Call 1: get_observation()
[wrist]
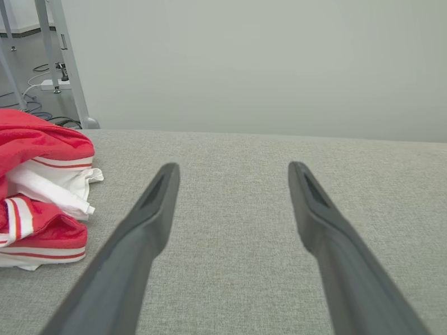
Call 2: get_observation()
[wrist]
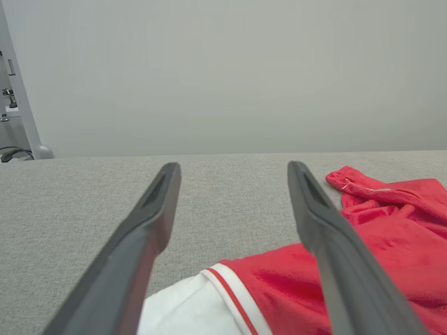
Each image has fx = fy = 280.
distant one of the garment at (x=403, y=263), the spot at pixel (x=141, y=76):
the spot at pixel (x=141, y=76)
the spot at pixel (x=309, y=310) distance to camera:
0.187 m
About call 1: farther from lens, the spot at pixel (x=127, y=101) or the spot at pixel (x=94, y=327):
the spot at pixel (x=127, y=101)
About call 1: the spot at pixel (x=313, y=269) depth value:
0.249 m
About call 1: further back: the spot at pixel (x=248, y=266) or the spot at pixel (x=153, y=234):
the spot at pixel (x=248, y=266)
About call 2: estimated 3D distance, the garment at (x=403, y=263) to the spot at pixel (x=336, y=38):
0.504 m
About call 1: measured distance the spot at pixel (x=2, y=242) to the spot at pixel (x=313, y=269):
0.256 m
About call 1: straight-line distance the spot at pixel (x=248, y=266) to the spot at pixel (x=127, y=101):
0.577 m
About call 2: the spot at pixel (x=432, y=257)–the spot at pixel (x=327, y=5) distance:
0.505 m
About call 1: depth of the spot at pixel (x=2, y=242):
0.207 m
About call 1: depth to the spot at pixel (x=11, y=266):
0.237 m
